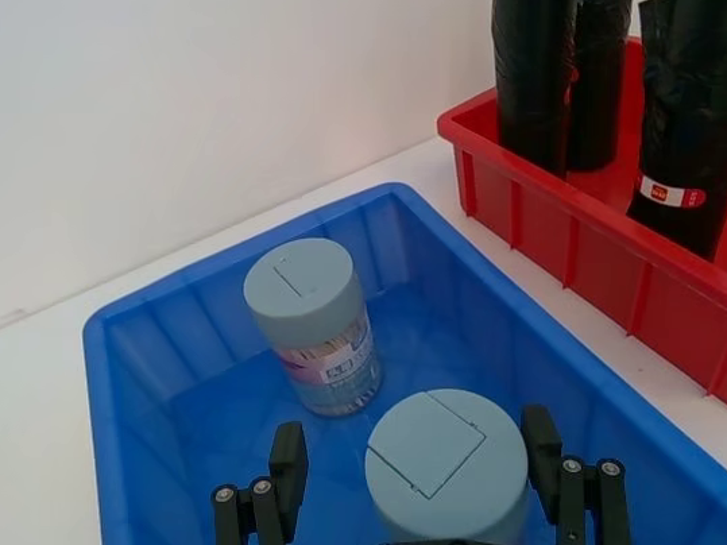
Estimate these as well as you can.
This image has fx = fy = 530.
Please compare the surface at (348, 501) and the surface at (572, 100) and say which is nearer to the camera.
=> surface at (348, 501)
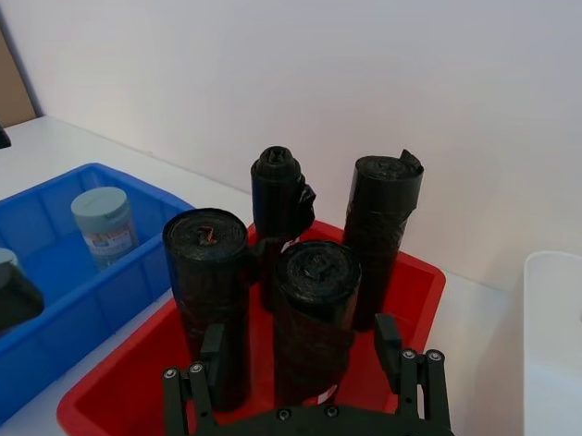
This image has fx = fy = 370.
Please compare the white box seen at (556, 345) and the surface at (581, 260) and say which is nearer to the camera.
=> surface at (581, 260)
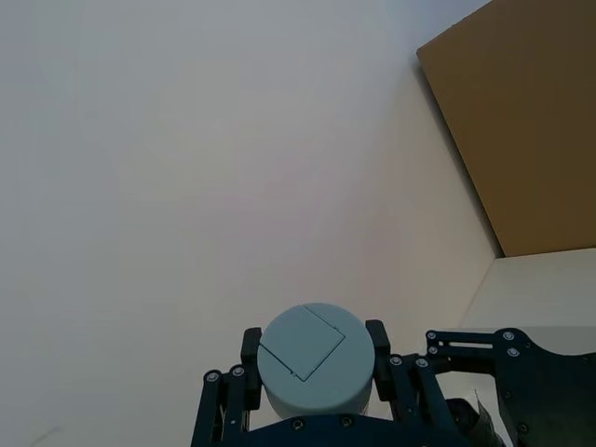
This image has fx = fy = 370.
Please compare the surface at (160, 78) and the surface at (508, 155) and say which is nearer to the camera.
=> surface at (160, 78)
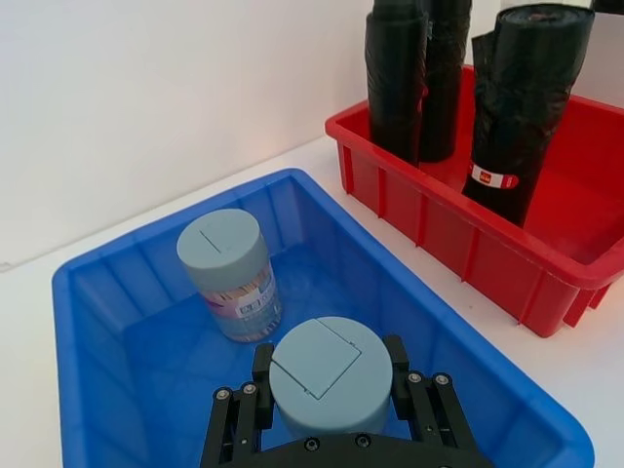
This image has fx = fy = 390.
Please compare the surface at (277, 91) and the blue box seen at (459, 351) and say which is nearer to the camera.
=> blue box seen at (459, 351)
